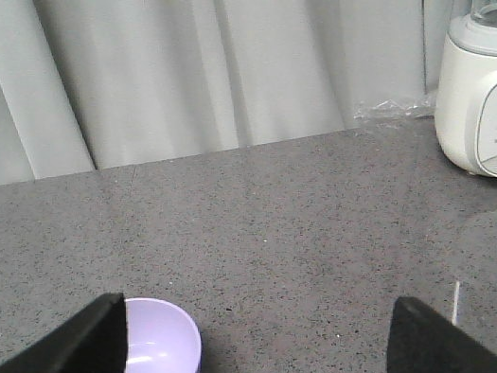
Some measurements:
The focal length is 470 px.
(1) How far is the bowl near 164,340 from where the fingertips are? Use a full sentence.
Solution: The bowl near 164,340 sits 12.3 in from the gripper's fingertips.
